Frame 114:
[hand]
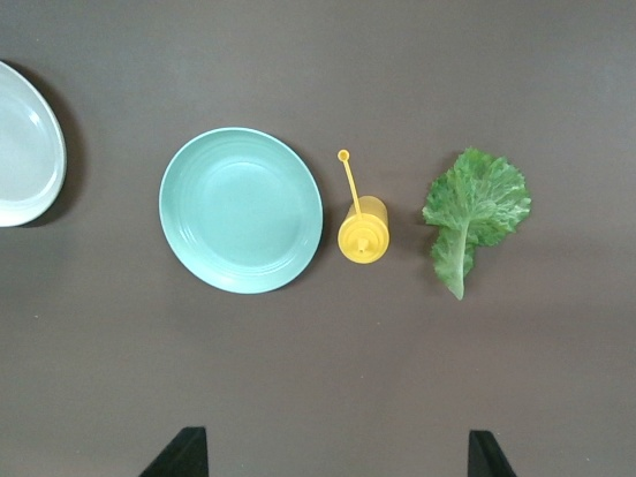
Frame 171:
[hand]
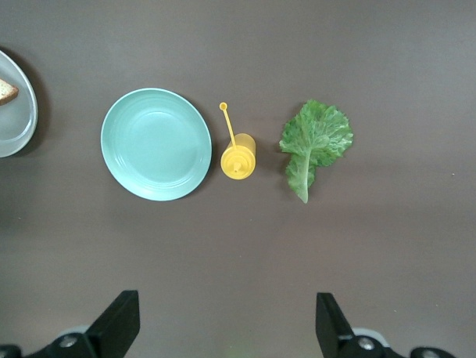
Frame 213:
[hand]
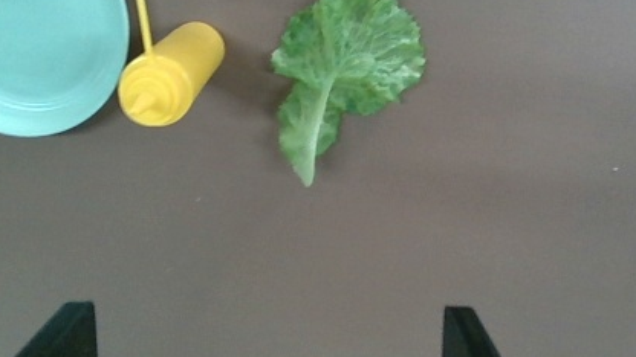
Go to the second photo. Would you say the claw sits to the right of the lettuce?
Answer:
no
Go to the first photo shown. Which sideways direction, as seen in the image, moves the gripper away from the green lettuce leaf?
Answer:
left
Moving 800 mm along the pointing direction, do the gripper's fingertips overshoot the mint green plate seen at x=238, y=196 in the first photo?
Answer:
yes
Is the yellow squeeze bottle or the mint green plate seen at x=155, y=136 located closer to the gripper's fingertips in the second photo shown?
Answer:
the yellow squeeze bottle
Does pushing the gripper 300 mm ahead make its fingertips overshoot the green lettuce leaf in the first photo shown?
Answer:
no
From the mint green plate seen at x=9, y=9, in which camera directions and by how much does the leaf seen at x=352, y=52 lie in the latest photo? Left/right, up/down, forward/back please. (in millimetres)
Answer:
293 mm right, 38 mm down and 14 mm back
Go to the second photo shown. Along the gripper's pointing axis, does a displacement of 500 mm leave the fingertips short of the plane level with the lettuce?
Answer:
no
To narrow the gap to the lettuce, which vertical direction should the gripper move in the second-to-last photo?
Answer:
up
